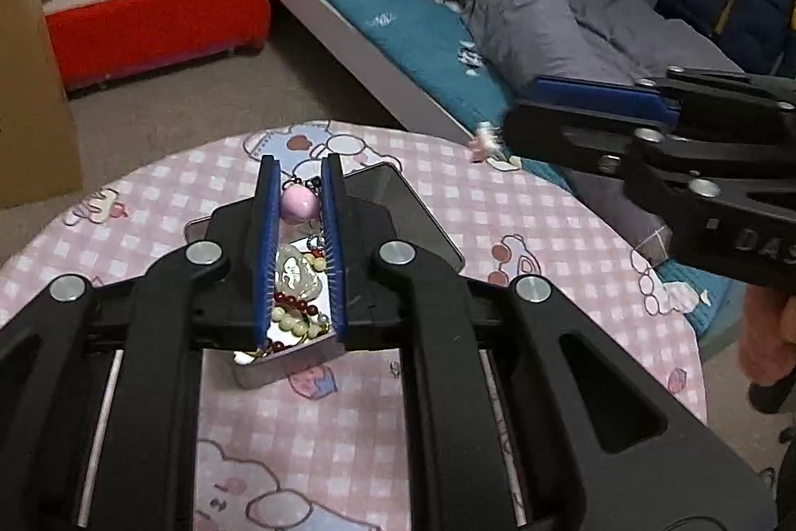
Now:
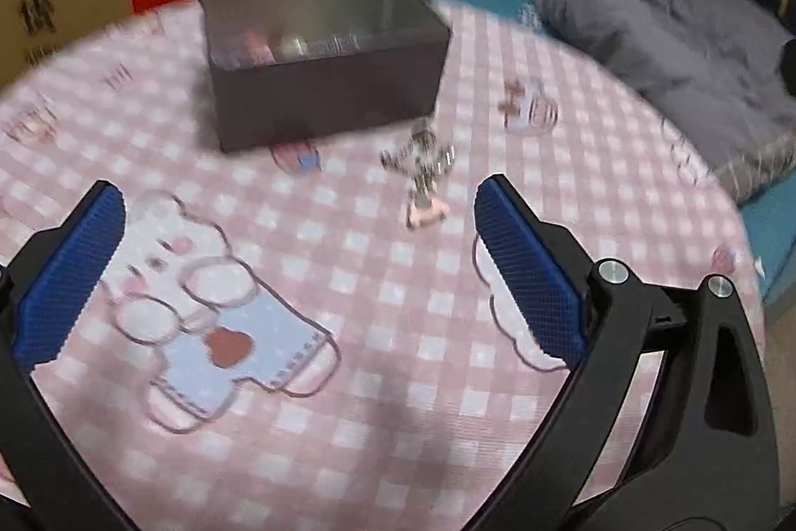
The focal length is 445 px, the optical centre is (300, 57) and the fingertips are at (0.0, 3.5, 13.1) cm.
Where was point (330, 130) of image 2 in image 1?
[341, 353]
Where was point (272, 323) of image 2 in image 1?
[333, 530]
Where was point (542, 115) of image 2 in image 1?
[527, 270]
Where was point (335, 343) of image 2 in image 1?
out of view
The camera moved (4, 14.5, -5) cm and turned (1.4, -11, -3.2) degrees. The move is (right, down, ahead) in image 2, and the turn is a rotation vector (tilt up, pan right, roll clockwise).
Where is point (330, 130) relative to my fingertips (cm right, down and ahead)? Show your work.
Same point in image 1: (341, 353)
Lens distortion: too large to triangulate
Depth ≈ 26.6 cm
Right of the camera = (x - centre x) · depth / focal length = (330 - 300) · 26.6 / 445 = 1.8 cm
Down from the camera = (y - centre y) · depth / focal length = (130 - 57) · 26.6 / 445 = 4.4 cm
From the fingertips = (right, down, depth) - fingertips = (1.8, 4.4, 26.6) - (0.0, 3.5, 13.1) = (1.8, 0.9, 13.5) cm
Would closing now pinch that exact spot? no
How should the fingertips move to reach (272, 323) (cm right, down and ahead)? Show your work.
Same point in image 1: (333, 530)
Lens distortion: too large to triangulate
Depth ≈ 17.2 cm
Right of the camera ≈ -1.3 cm
Down from the camera ≈ 11.9 cm
From the fingertips = (right, down, depth) - fingertips = (-1.3, 11.9, 17.2) - (0.0, 3.5, 13.1) = (-1.3, 8.4, 4.1) cm
Would closing now pinch that exact spot? no
